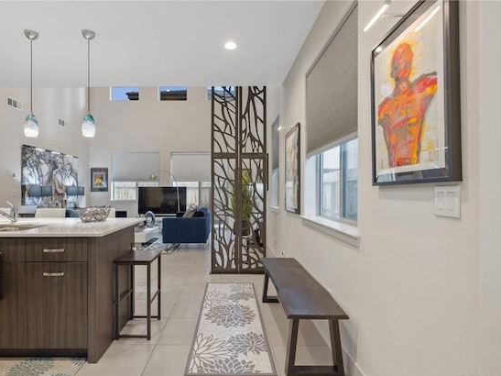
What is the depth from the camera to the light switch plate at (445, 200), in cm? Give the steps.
Edges: (447, 185), (448, 217)
Actual size across the view ≈ 11.8 cm
Size in the image = √((448 − 447)² + (217 − 185)²) = 32 px
Focal length ≈ 300 px
Depth = focal length × actual size ÷ size in the image = 300 × 11.8 ÷ 32 = 110.6 cm
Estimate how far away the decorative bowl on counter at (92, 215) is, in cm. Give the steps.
Edges: (77, 211), (111, 210)
Actual size across the view ≈ 33.0 cm
Size in the image = √((111 − 77)² + (211 − 210)²) = 34 px
Depth = focal length × actual size ÷ size in the image = 300 × 33.0 ÷ 34 = 291.2 cm
